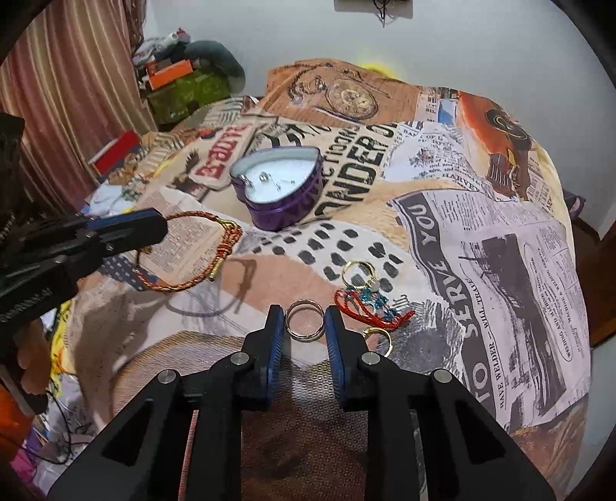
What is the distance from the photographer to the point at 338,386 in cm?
7.2

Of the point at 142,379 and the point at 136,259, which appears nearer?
the point at 142,379

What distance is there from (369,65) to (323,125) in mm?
999

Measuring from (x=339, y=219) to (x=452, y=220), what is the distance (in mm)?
103

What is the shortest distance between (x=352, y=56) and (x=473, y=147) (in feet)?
3.710

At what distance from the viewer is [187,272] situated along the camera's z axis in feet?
0.646

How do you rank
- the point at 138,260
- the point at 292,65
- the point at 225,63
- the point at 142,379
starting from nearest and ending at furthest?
1. the point at 142,379
2. the point at 138,260
3. the point at 292,65
4. the point at 225,63

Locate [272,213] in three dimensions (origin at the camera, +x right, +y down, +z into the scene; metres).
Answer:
(-0.024, -0.036, 0.206)

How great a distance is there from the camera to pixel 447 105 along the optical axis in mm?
476

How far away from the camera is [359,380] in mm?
71

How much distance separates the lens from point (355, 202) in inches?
8.85

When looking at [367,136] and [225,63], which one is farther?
[225,63]

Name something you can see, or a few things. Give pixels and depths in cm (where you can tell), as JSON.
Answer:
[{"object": "curtain", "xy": [58, 85]}, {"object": "newspaper-print cloth", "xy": [481, 231], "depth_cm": 17.4}]

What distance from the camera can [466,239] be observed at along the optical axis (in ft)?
0.561

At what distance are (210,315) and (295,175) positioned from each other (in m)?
0.162

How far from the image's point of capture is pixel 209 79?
1.191 meters

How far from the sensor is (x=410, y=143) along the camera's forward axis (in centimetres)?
28.6

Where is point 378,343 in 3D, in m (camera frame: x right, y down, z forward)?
(0.042, 0.048, 0.117)
